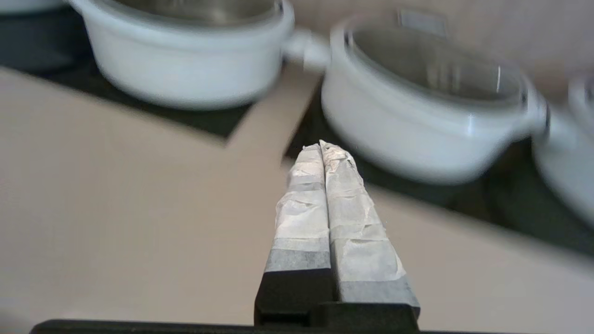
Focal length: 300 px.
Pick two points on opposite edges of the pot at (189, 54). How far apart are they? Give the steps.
Physical span ≈ 31.9 cm
Endpoints: (94, 54), (307, 54)
Span in pixels = 307 − 94 = 213 px
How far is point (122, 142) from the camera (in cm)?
38.3
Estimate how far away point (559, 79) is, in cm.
59.1
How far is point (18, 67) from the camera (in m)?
0.443
